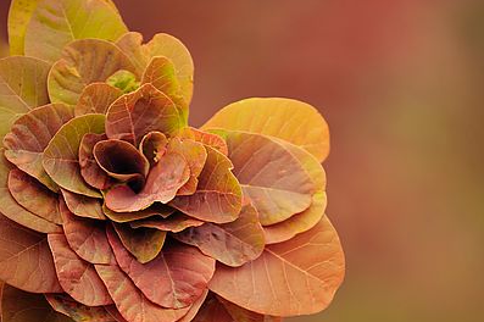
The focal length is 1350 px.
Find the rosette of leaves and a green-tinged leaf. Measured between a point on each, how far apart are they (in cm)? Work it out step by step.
Rosette of leaves: at (133, 195), depth ≈ 49.1 cm
Green-tinged leaf: at (288, 275), depth ≈ 50.1 cm
Difference in the image plane ≈ 6.3 cm
Depth difference = 50.1 − 49.1 = 1.0 cm
Total distance = √(difference in the image plane² + depth difference²) = √(6.3² + 1.0²) = 6.4 cm
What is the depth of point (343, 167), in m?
0.614
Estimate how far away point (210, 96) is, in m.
0.601
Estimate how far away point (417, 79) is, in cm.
62.3
